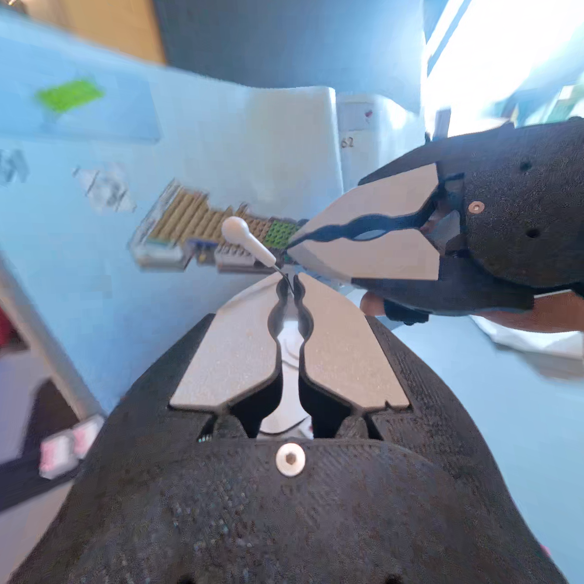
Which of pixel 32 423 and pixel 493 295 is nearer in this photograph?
pixel 493 295

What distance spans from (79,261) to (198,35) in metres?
0.117

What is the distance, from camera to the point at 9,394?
0.273m

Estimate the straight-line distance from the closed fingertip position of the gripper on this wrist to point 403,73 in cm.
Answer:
22.2

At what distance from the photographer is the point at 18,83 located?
0.239ft

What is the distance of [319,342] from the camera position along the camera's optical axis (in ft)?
0.274

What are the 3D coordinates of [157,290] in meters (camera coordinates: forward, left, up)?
(0.116, 0.064, 0.001)

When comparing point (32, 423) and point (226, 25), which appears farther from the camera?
point (32, 423)

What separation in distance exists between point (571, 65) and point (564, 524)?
0.648m

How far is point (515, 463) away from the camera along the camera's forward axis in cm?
24.2

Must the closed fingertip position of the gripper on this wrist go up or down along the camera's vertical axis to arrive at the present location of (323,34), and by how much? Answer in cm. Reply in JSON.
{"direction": "up", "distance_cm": 15.5}

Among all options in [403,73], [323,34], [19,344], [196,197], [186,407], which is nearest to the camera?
[186,407]

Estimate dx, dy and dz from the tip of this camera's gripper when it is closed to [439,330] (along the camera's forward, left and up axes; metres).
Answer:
(0.253, -0.240, -0.072)

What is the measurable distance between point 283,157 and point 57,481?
12.62 inches

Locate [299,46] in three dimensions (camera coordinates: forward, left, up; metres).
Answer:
(0.147, -0.004, 0.147)

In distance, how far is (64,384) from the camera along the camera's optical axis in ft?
0.322

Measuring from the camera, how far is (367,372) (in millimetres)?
73

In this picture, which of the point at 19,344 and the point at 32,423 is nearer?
the point at 32,423

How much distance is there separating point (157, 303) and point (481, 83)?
727 millimetres

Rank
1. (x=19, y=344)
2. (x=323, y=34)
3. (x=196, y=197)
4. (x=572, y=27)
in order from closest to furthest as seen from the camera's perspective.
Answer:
(x=196, y=197), (x=323, y=34), (x=19, y=344), (x=572, y=27)

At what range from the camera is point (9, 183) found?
0.075 meters

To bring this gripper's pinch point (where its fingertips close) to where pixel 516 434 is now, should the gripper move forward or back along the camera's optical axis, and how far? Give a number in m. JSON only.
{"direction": "forward", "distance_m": 0.122}

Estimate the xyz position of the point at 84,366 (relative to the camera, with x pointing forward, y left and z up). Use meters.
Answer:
(0.100, 0.085, -0.031)

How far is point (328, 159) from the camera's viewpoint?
0.522 ft

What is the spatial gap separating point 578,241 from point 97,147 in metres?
0.178

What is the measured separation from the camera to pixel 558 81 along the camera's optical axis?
42.6cm

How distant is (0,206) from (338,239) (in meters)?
0.133
